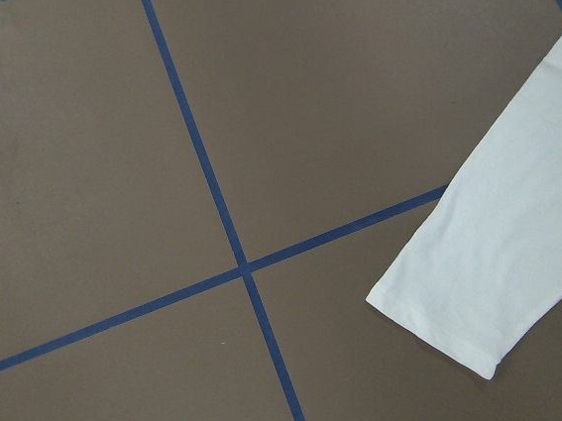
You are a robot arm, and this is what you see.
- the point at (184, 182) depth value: 0.484 meters
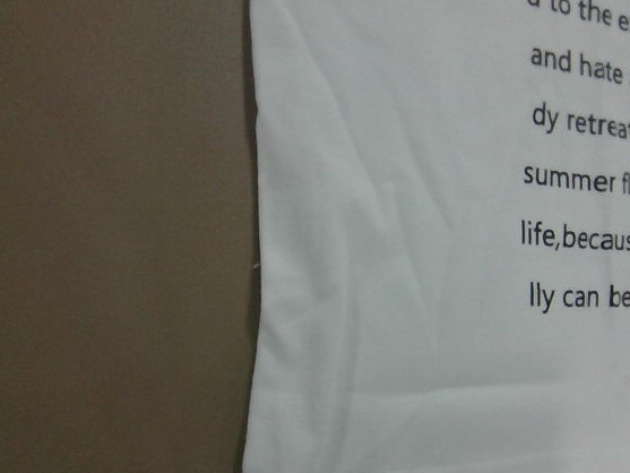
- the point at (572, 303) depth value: 0.202 meters
